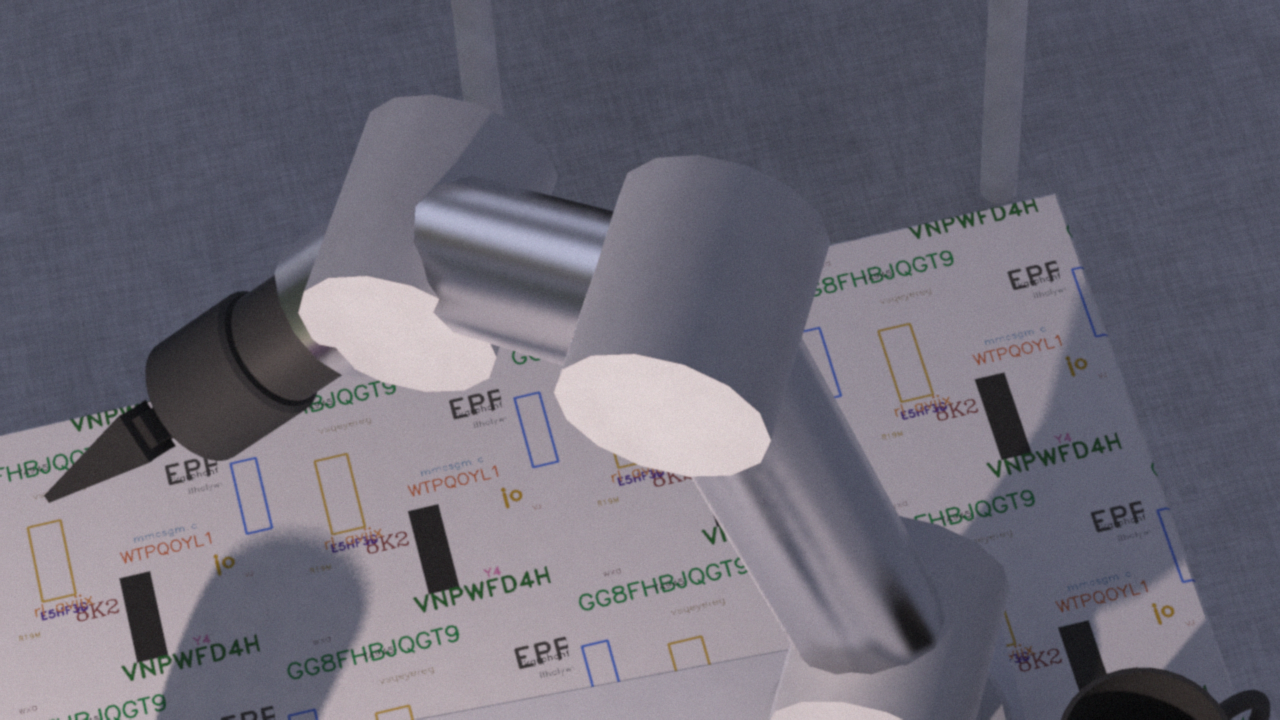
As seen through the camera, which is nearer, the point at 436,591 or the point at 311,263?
the point at 311,263

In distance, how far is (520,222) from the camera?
6.976ft

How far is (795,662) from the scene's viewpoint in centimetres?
226.3

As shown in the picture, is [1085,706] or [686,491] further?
[686,491]

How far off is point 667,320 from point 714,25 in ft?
4.970

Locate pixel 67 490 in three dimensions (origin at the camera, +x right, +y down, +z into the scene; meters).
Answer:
(-0.295, 0.067, 2.335)

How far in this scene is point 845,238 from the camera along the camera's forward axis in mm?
3391

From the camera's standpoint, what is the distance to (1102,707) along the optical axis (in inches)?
91.58

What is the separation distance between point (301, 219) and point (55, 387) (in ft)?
0.748

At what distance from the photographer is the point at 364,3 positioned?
138.65 inches

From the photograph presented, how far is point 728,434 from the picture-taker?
2.032 meters

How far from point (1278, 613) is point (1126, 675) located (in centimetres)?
93.2

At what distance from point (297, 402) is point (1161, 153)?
1.277m

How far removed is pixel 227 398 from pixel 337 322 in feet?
0.303

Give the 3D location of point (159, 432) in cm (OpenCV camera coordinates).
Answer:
(-24.3, 3.7, 229.4)

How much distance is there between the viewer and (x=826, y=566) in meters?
2.161

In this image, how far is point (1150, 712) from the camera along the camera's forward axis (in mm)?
2338

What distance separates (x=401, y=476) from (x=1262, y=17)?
1.204 meters

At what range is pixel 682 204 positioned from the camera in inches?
80.11

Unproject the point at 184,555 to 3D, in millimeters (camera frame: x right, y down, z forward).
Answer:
(-249, 107, 2476)
